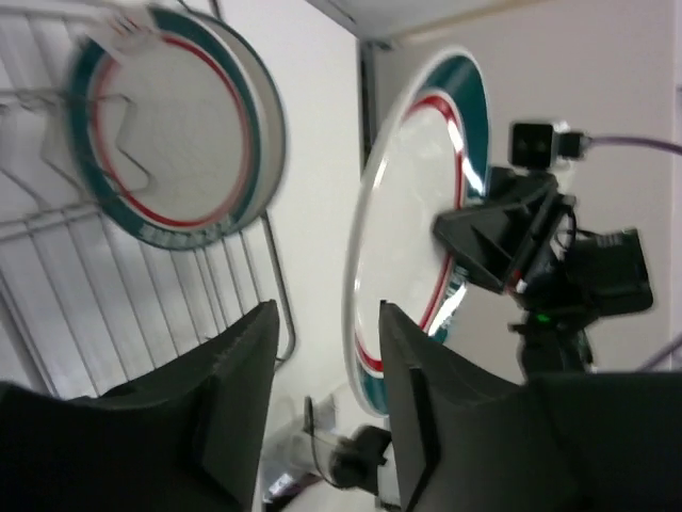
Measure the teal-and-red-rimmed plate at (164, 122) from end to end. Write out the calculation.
True size ≈ 16.2 cm
Opposite edges: (129, 57), (221, 236)
Apparent size = √((221 − 129)² + (236 − 57)²) = 201 px
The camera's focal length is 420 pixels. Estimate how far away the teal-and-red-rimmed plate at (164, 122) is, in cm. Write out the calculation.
Depth = focal length × true size ÷ apparent size = 420 × 16.2 ÷ 201 = 33.9 cm
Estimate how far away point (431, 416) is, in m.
0.06
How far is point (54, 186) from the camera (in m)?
0.37
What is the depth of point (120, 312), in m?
0.42
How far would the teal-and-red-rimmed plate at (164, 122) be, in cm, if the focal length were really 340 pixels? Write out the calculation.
Depth = focal length × true size ÷ apparent size = 340 × 16.2 ÷ 201 = 27.4 cm
